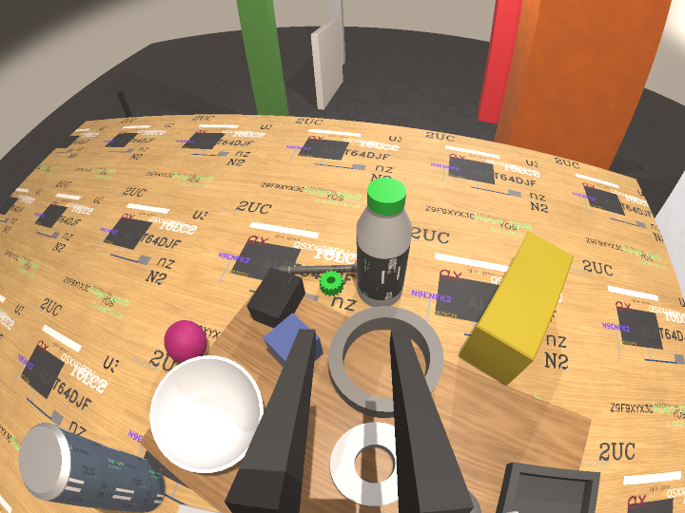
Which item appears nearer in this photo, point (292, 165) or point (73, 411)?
point (73, 411)

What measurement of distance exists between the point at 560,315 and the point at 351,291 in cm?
23.4

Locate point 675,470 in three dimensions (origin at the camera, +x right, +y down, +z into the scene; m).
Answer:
(0.346, 0.223, 0.199)

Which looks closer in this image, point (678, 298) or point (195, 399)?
point (195, 399)

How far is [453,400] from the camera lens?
28.6cm

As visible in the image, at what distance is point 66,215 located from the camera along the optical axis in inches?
18.99

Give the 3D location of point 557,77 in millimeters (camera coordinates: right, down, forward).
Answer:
(686, -574, 884)

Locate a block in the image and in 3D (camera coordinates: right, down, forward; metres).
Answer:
(286,337), at (-0.048, 0.070, 0.296)

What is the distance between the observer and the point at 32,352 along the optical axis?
1.048 ft

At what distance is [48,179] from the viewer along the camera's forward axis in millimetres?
568

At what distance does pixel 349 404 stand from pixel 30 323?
44.1cm

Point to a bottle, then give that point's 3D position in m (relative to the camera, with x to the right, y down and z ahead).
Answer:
(382, 243), at (0.032, -0.010, 0.279)

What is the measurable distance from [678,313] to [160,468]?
0.62 meters

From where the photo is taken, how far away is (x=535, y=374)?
29.5 centimetres

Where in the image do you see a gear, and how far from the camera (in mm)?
[331,283], 360 mm

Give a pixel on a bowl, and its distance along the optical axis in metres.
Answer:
(205, 413), 0.282 metres

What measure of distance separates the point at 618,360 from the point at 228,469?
406 mm

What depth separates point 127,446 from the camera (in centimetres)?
26.2

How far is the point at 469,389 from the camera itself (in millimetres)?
291

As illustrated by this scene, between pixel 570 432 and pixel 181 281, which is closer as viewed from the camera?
pixel 570 432

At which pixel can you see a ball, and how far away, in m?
(185, 341), 0.291 m

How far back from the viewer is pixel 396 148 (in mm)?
529
